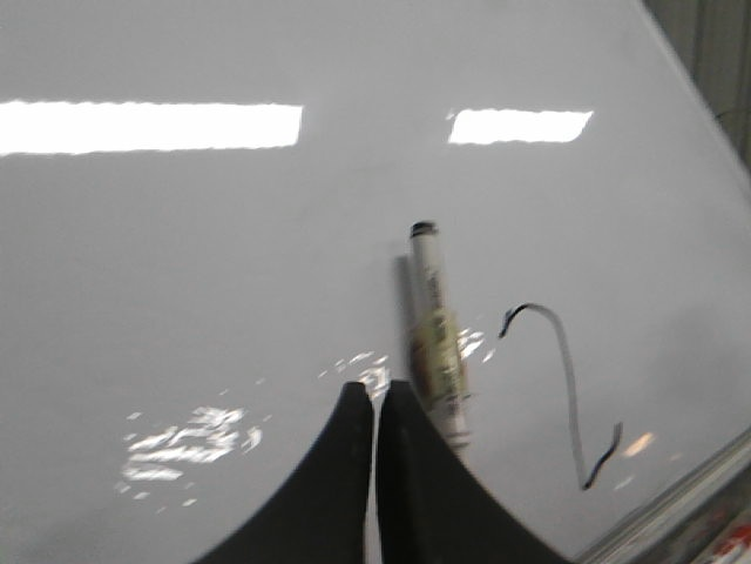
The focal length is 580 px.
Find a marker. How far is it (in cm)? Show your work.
Position in the image: (439, 375)
Opposite edges: (412, 343), (457, 336)
Size in pixels = √((457 − 412)² + (343 − 336)²) = 46 px
Physical size ≈ 2.3 cm
Distance = focal length × physical size ÷ size in pixels = 580 × 2.3 ÷ 46 = 29.0 cm
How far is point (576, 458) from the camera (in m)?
0.310
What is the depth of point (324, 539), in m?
0.064
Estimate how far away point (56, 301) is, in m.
0.226
